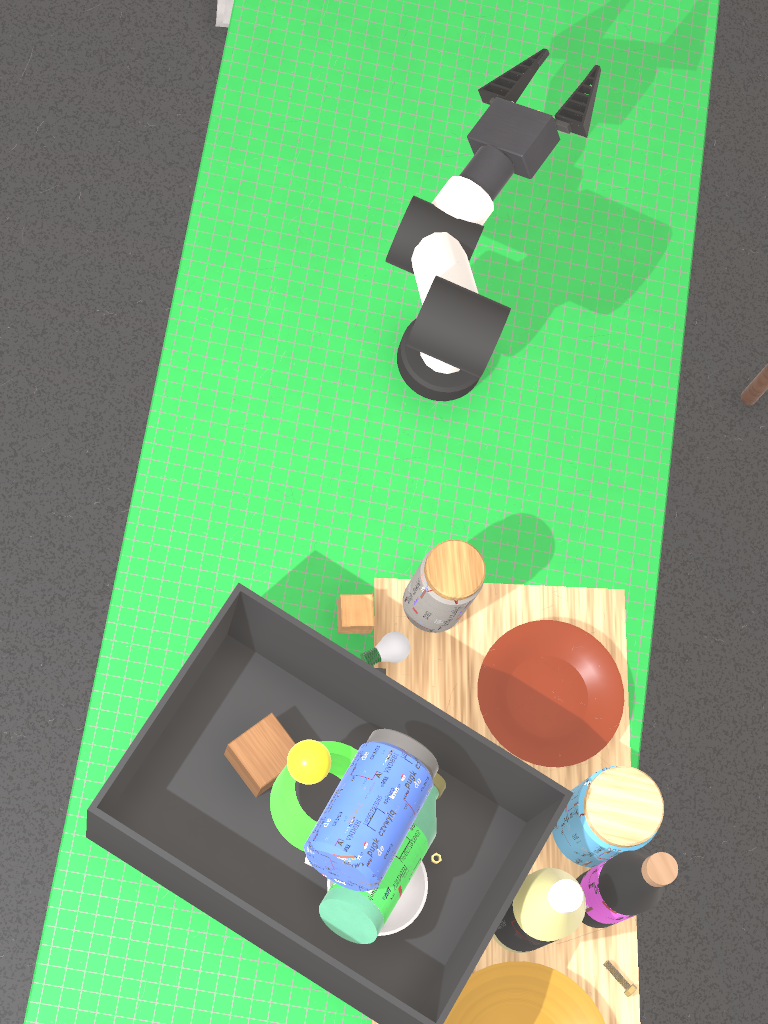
**Say the depth of the bolt at <620, 979>.
1. 1.95 metres
2. 1.22 metres**
1. 1.95 metres

**I need the actual distance from the bolt at <620, 979> to the block at <260, 754>, not the on-screen one.
1. 0.81 metres
2. 0.43 metres**
2. 0.43 metres

**What's the depth of the block at <260, 754> in this frame?
1. 5.32 metres
2. 1.91 metres
3. 3.19 metres**
2. 1.91 metres

**The spot at <201, 415> further away than the spot at <470, 953>?
1. Yes
2. No**
1. Yes

**is the spot at <358, 236> closer than 1.1 metres to the camera
1. Yes
2. No**
2. No

**Checking: how far is the bottle at <542, 911> from my camera right now?
1. 0.84 metres
2. 1.80 metres**
2. 1.80 metres

**Depth of the jar at <444, 586> from the viewer?
1. 3.12 metres
2. 1.92 metres
3. 0.72 metres
4. 1.18 metres**
2. 1.92 metres

